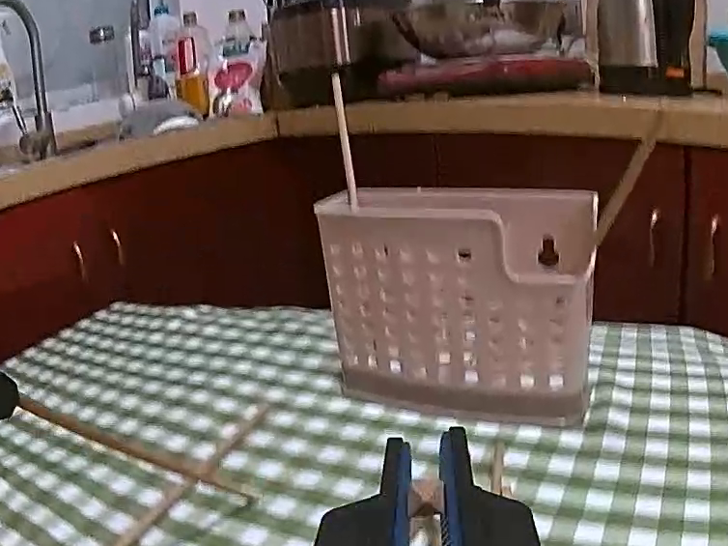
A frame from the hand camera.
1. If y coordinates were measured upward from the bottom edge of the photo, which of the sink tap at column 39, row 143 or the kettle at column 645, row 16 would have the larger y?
the kettle
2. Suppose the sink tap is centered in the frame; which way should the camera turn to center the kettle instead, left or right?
right
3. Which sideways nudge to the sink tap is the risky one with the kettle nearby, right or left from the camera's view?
right
